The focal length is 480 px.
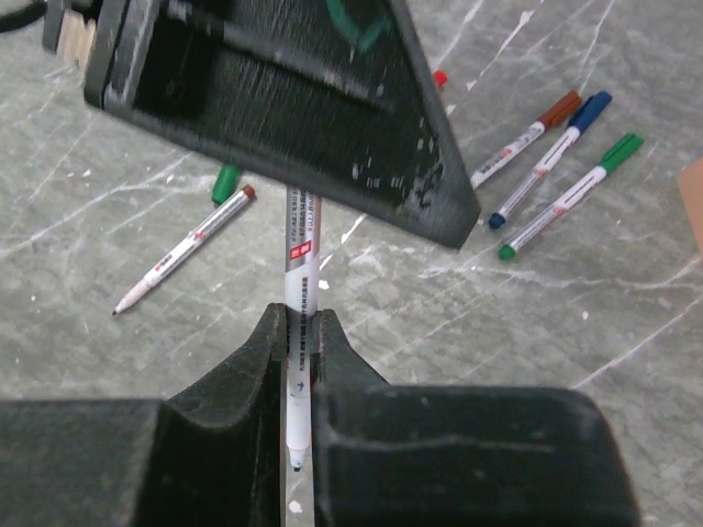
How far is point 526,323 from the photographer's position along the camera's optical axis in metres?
0.33

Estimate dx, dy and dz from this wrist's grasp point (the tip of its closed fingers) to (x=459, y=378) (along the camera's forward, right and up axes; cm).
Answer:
(16.6, 8.4, -5.7)

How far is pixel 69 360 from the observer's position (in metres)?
0.32

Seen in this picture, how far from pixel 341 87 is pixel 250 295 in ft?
0.80

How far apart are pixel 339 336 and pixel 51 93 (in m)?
0.40

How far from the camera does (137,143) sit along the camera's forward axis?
0.37m

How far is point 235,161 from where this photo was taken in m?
0.10

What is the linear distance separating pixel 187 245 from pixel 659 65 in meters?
0.40

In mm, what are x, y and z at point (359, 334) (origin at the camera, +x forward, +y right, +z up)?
(323, 5, -48)

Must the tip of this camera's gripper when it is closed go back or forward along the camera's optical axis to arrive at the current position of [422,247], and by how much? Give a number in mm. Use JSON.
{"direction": "forward", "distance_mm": 193}

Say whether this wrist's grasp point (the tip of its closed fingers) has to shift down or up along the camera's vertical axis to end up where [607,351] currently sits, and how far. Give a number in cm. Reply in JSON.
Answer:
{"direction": "down", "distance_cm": 4.0}

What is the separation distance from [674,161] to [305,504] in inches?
15.78

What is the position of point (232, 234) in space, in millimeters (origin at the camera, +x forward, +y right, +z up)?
(344, -87, 21)

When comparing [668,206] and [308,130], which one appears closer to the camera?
[308,130]

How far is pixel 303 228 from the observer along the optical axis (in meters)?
0.14

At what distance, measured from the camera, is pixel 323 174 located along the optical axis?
0.11 metres

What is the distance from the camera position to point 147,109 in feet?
0.31

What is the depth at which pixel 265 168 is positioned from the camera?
0.10m

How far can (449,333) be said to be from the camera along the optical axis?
0.32m

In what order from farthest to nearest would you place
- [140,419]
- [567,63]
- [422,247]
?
[567,63] > [422,247] > [140,419]

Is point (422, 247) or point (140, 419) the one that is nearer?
point (140, 419)

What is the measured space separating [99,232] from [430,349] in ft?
0.83

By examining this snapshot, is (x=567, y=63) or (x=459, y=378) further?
(x=567, y=63)

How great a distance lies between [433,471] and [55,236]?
38.6 centimetres

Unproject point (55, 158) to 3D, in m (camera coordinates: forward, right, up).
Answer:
(0.362, -0.235, 0.083)

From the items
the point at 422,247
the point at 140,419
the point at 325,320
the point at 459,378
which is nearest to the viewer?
the point at 140,419

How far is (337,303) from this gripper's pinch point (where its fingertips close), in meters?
0.18
